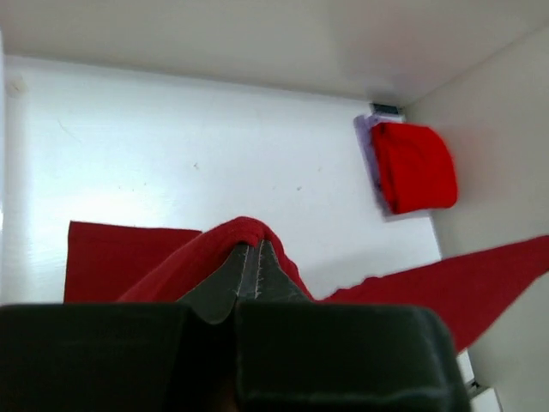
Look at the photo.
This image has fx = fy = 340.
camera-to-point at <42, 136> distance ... 45.8 centimetres
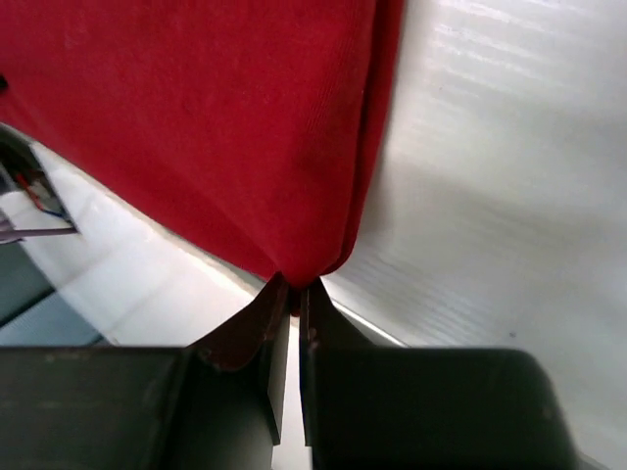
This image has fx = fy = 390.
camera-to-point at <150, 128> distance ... 18.6 centimetres
